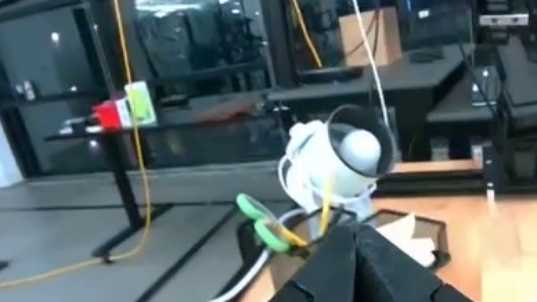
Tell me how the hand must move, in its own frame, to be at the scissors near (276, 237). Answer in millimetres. Shift 44 mm left, 154 mm down and 283 mm forward.
